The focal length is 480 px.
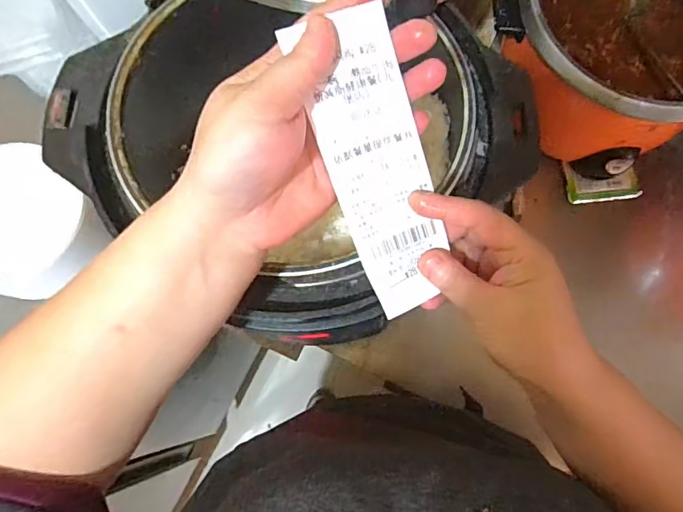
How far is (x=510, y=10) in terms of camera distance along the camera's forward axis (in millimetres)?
532

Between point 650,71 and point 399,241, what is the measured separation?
498 millimetres

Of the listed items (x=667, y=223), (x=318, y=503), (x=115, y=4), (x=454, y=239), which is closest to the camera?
(x=318, y=503)

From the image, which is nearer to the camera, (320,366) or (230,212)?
(230,212)

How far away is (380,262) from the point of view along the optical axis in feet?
0.94

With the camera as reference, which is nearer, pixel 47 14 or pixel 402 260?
pixel 402 260

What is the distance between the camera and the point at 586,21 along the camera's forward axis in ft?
1.91

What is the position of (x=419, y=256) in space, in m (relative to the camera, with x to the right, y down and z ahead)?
(0.049, -0.001, 0.290)

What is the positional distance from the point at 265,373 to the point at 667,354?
40.84 inches

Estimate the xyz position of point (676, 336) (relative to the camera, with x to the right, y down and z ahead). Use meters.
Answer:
(0.551, 0.132, 0.730)

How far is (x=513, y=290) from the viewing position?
0.867 feet

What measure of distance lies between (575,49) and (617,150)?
0.15 metres

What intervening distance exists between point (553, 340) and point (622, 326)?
25.39 inches

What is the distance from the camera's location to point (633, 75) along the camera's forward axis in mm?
550

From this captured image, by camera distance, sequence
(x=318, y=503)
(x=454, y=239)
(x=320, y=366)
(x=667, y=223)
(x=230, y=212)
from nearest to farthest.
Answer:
(x=230, y=212), (x=318, y=503), (x=454, y=239), (x=667, y=223), (x=320, y=366)

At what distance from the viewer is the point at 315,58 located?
0.23 metres

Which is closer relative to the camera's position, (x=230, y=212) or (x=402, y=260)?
(x=230, y=212)

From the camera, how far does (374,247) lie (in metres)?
0.28

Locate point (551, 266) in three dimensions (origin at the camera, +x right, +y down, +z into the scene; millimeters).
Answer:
(121, 6, 260)

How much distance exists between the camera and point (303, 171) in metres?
0.26

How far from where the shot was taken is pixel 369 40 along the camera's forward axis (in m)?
0.23

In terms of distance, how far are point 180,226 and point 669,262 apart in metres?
0.78

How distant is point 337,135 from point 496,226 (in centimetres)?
10.4
